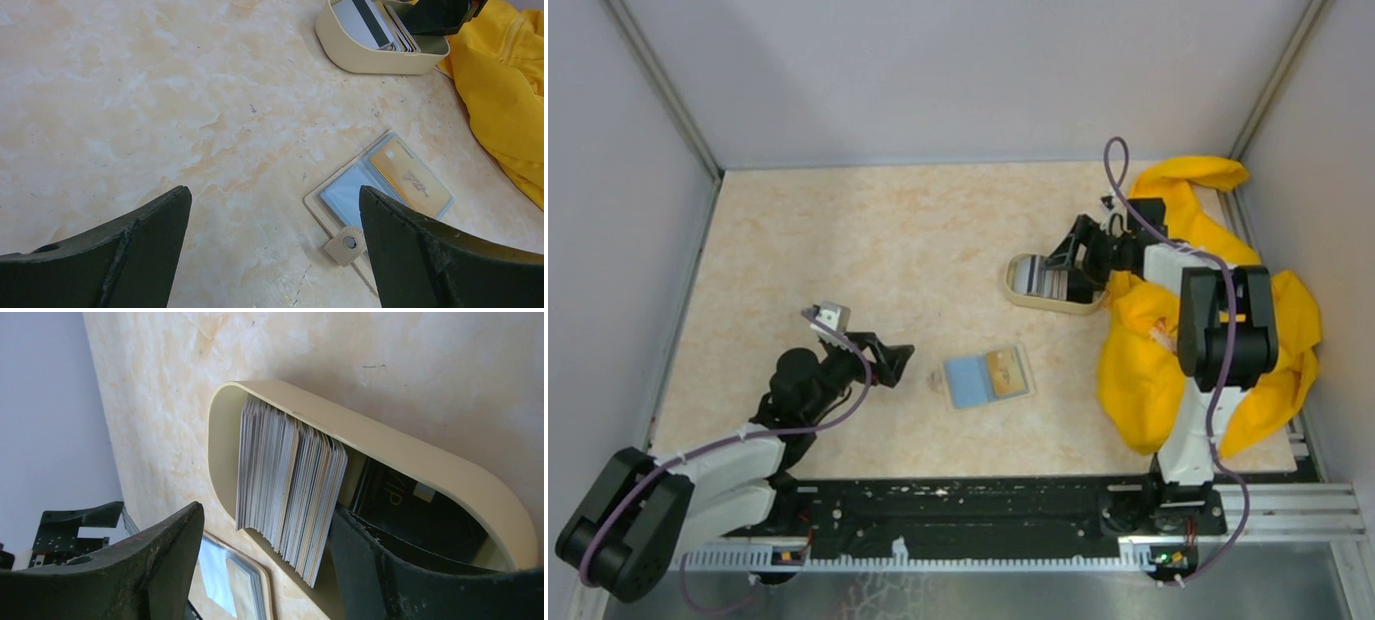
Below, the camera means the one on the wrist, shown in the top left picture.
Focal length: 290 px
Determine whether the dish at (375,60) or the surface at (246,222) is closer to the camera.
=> the surface at (246,222)
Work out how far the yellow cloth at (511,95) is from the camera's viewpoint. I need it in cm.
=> 35.8 cm
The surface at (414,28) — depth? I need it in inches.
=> 15.7 in
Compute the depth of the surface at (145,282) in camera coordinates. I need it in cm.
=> 9.8 cm
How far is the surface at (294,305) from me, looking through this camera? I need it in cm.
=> 21.4 cm
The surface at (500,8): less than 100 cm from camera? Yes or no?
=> yes
